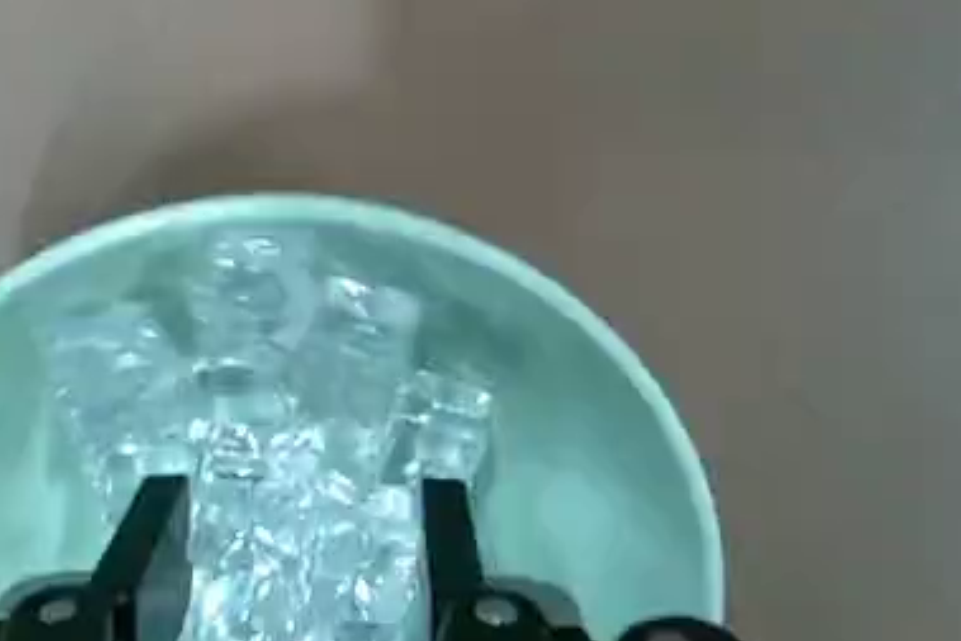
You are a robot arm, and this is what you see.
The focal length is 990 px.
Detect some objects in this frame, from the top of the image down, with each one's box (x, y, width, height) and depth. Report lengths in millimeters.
- clear ice cube: [185, 231, 132, 129]; 177 mm
- clear ice cube: [289, 276, 132, 150]; 181 mm
- clear ice cube: [43, 304, 142, 150]; 179 mm
- clear ice cube: [193, 357, 101, 71]; 183 mm
- clear ice cube: [383, 370, 111, 114]; 184 mm

